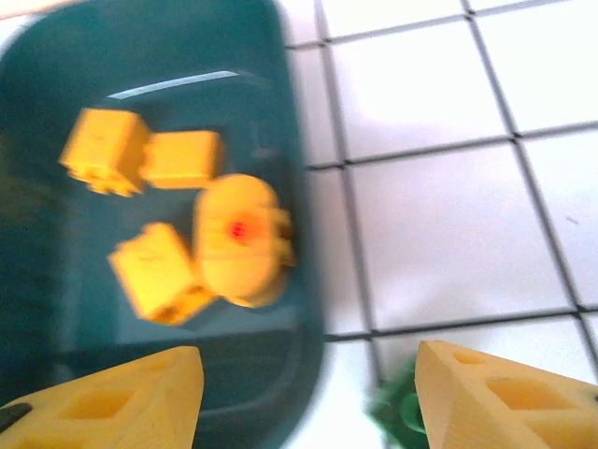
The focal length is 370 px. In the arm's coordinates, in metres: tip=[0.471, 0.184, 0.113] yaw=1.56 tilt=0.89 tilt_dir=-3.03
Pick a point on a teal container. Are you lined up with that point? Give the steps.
Teal container: at (192, 65)
Where the gripper would land, going straight down: (321, 371)
Offset right in the picture ≈ -0.083 m
Offset up in the picture ≈ 0.191 m
Picture right, in the arm's axes = (cos(yaw), sin(yaw)) = (cos(1.56), sin(1.56)) = (0.011, 1.000)
Picture up, in the arm's axes = (-sin(yaw), cos(yaw)) = (-1.000, 0.011)
Move = offset right × picture right + offset up × picture up = -0.083 × (0.011, 1.000) + 0.191 × (-1.000, 0.011) = (-0.192, -0.081) m
Target = tip + move = (0.471, 0.184) + (-0.192, -0.081) = (0.279, 0.103) m
Length of the move = √((-0.192)² + (-0.081)²) = 0.208 m
Lined up (within 0.02 m)? 0.208 ≥ 0.02, so no
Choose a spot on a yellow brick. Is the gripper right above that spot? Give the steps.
Yellow brick: at (103, 154)
Where the gripper would land, going straight down: (321, 371)
Offset right in the picture ≈ -0.122 m
Offset up in the picture ≈ 0.117 m
Picture right, in the arm's axes = (cos(yaw), sin(yaw)) = (cos(1.56), sin(1.56)) = (0.011, 1.000)
Picture up, in the arm's axes = (-sin(yaw), cos(yaw)) = (-1.000, 0.011)
Move = offset right × picture right + offset up × picture up = -0.122 × (0.011, 1.000) + 0.117 × (-1.000, 0.011) = (-0.118, -0.121) m
Target = tip + move = (0.471, 0.184) + (-0.118, -0.121) = (0.353, 0.063) m
Length of the move = √((-0.118)² + (-0.121)²) = 0.169 m
Lined up (within 0.02 m)? 0.169 ≥ 0.02, so no
